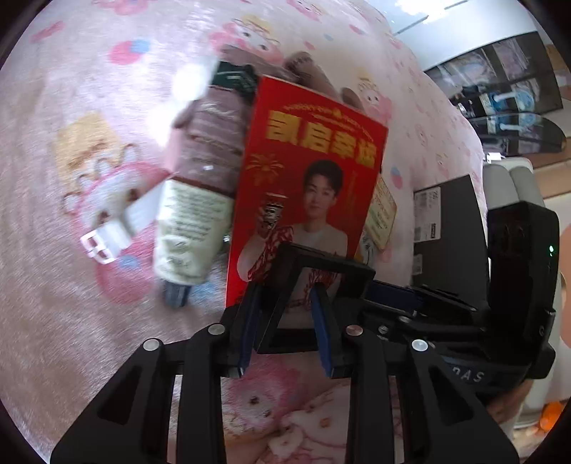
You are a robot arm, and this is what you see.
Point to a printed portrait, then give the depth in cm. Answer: (310, 160), 10.4 centimetres
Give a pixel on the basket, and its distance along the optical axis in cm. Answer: I can't tell, because I don't see any basket.
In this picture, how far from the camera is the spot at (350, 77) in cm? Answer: Approximately 22.6 centimetres.
